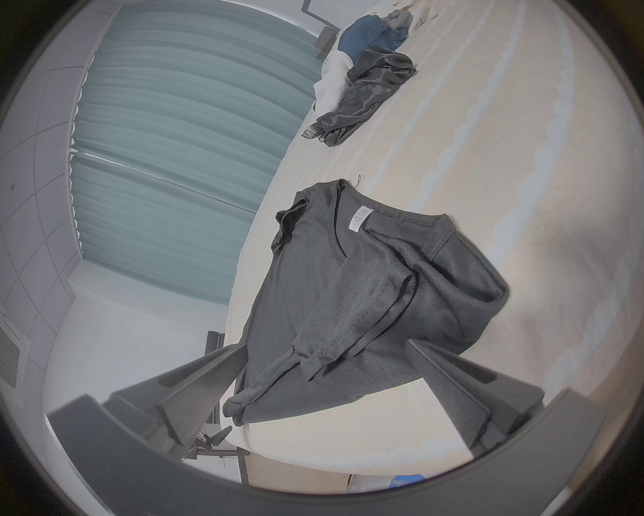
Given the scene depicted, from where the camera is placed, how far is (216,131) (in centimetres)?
113.2

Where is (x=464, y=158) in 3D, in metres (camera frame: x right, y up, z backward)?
(0.114, 0.079, -0.102)

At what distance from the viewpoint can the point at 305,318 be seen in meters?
0.227

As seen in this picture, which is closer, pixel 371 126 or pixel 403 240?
pixel 403 240

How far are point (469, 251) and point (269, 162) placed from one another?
66.25 inches

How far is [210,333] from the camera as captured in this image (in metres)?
2.016

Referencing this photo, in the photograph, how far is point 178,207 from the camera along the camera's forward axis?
1.414 meters

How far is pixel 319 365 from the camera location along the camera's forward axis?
143 mm

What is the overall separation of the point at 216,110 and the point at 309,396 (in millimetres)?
1828

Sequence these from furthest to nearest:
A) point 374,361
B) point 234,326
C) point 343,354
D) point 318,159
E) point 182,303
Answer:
1. point 182,303
2. point 234,326
3. point 318,159
4. point 343,354
5. point 374,361

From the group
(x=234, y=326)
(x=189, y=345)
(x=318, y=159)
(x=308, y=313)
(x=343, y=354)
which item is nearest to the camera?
(x=343, y=354)

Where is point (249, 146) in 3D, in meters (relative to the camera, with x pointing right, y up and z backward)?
(-0.630, 0.968, -1.295)

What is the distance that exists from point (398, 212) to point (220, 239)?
2013 mm

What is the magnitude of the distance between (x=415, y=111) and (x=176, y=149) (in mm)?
1862

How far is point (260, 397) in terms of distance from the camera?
10.88 inches

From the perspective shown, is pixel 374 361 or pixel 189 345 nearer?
pixel 374 361

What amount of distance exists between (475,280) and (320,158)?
40.9 centimetres

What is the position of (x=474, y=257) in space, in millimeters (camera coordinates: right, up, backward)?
(93, 1, -85)

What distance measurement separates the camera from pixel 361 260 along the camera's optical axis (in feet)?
0.552

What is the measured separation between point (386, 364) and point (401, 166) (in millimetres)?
187

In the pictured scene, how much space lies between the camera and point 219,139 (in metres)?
1.184

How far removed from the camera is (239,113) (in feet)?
3.597

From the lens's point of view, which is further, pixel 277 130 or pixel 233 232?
pixel 233 232
